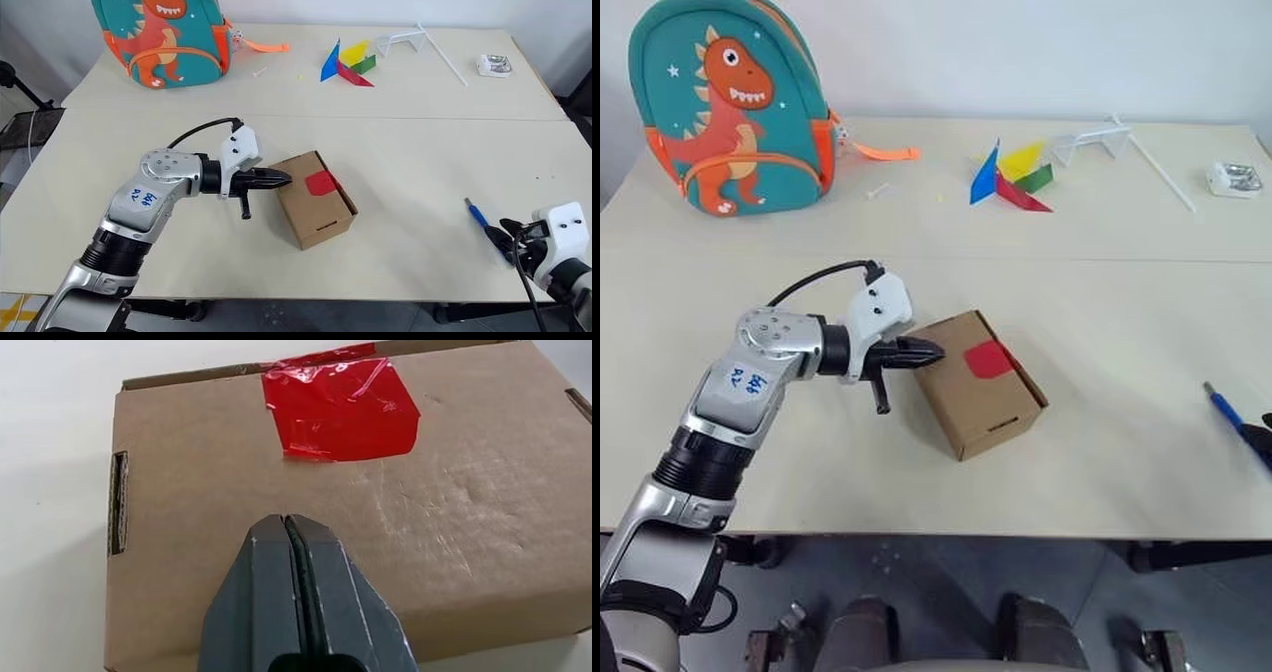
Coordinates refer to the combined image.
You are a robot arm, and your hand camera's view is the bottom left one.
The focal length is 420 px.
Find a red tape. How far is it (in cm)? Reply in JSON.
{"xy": [342, 408], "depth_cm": 12.3}
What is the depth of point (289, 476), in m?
0.11
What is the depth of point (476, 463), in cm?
10.8
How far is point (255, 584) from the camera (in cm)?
6.6
